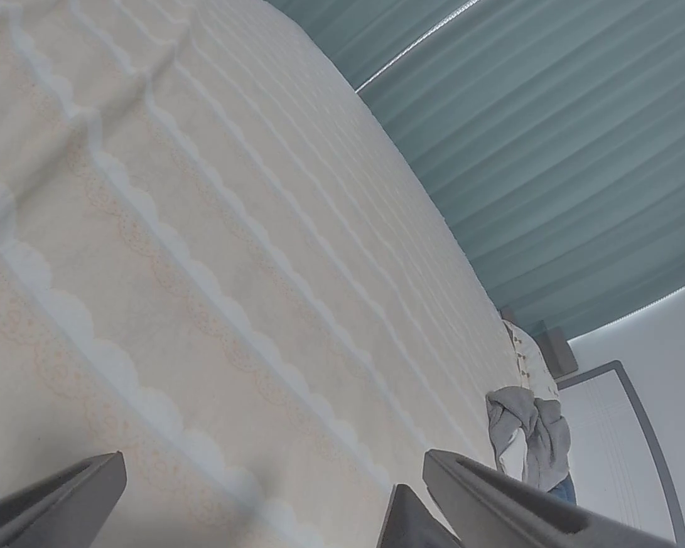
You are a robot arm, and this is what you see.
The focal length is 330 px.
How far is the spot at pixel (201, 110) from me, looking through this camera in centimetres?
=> 25.9 centimetres.
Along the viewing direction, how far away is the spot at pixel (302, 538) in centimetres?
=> 14.7 centimetres.
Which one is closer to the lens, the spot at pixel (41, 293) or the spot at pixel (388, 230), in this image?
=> The spot at pixel (41, 293).
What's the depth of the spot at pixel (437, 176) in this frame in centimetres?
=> 153.4 centimetres.
